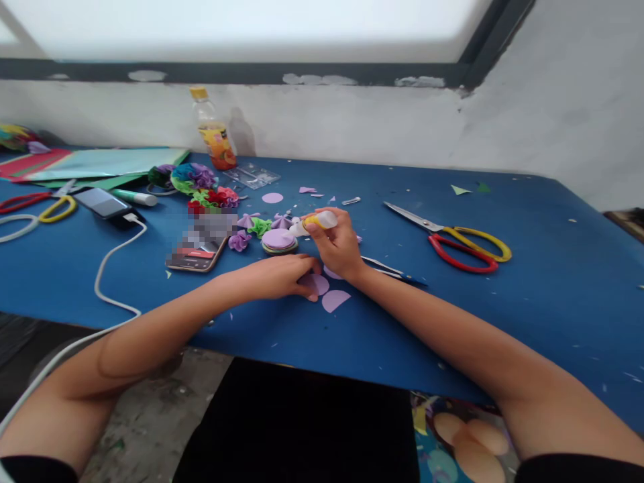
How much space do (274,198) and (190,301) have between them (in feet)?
1.059

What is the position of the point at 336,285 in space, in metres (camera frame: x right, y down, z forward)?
(0.020, 0.086, 0.319)

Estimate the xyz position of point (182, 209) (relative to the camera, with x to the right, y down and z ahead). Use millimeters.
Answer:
(-285, -87, 399)

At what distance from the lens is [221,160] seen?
0.496m

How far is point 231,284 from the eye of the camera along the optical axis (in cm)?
21.1

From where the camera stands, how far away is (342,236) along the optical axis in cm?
27.7

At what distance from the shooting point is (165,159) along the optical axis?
52.5cm

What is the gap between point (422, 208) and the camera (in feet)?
1.518

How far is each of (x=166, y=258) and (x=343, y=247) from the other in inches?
11.04

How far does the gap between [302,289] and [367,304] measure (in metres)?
0.095

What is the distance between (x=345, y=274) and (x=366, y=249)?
10.3cm

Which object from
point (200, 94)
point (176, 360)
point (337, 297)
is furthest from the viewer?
point (176, 360)

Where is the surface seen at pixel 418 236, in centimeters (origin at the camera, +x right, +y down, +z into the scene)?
(16.7, -1.2, 40.0)

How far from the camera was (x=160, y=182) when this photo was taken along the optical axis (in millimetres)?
414

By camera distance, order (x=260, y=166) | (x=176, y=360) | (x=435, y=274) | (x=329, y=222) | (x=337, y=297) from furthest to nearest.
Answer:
1. (x=176, y=360)
2. (x=260, y=166)
3. (x=435, y=274)
4. (x=337, y=297)
5. (x=329, y=222)

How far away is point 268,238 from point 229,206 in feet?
0.510

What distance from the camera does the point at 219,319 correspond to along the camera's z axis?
0.268 meters

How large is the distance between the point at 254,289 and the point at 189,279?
15.9cm

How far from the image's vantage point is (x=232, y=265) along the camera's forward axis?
33.0 cm

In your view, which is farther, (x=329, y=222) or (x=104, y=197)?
(x=104, y=197)

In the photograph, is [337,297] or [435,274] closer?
[337,297]

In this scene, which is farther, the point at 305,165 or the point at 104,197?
the point at 305,165

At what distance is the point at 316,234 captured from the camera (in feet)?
0.892
